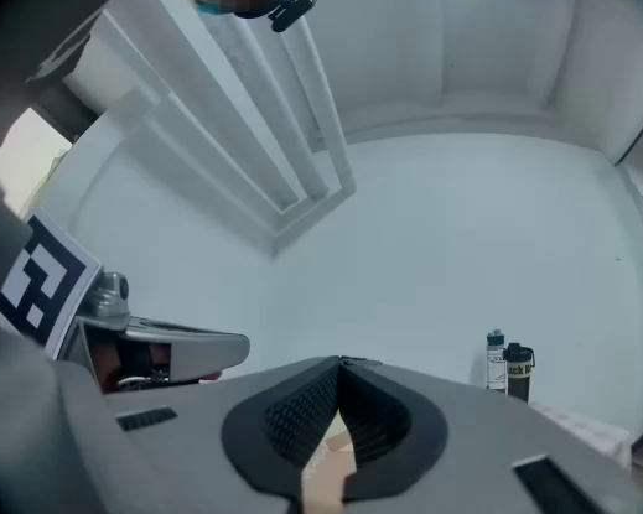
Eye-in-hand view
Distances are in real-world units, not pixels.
Going straight from pixel (369,128) to pixel (186,206) covers 67 inches.
The straight-line distance between pixel (312,135) and pixel (485,264) is 74 inches.
Seen from the camera, pixel (369,128) lies at a depth of 62 inches.
